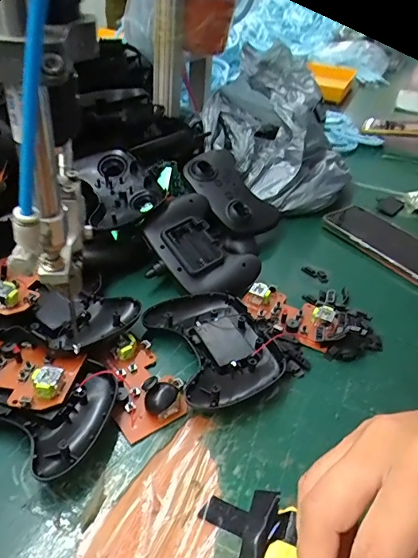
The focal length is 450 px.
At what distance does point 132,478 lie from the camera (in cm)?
29.2

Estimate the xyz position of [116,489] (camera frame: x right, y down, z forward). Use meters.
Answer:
(-0.059, 0.134, 0.284)

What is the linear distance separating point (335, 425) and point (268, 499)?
0.08m

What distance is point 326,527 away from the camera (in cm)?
18.4

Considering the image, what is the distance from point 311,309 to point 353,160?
46.3 centimetres

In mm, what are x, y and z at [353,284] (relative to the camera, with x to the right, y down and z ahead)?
(169, 7, 523)

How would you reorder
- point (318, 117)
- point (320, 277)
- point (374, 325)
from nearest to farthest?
point (374, 325)
point (320, 277)
point (318, 117)

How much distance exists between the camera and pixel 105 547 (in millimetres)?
258

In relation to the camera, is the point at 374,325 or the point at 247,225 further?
the point at 247,225

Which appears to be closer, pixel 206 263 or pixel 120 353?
pixel 120 353

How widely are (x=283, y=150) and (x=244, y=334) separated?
0.919 feet

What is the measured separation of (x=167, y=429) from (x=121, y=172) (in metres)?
0.30

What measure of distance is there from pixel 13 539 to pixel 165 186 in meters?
0.35

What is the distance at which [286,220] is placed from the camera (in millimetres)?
560

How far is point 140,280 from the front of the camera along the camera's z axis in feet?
1.52

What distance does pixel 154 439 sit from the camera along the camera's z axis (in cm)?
31.6

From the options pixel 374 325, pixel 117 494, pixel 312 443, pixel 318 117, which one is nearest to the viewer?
pixel 117 494

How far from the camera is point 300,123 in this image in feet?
1.87

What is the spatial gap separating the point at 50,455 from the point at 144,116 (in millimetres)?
431

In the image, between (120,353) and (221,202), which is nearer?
(120,353)

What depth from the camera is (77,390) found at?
1.072 feet

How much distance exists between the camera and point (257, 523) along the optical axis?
0.899 feet

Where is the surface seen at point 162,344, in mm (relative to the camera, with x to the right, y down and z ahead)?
(-41, 58, 392)
